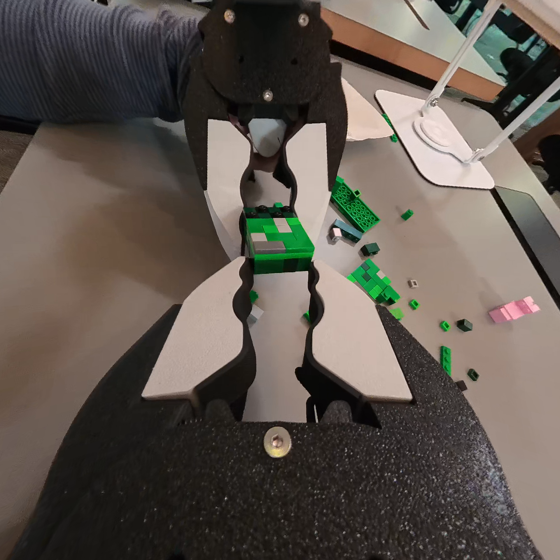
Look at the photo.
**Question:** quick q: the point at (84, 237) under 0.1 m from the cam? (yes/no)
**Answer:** No.

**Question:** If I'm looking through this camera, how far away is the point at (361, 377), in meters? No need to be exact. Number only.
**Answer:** 0.07

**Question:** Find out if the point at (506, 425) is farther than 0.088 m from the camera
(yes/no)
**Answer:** Yes.

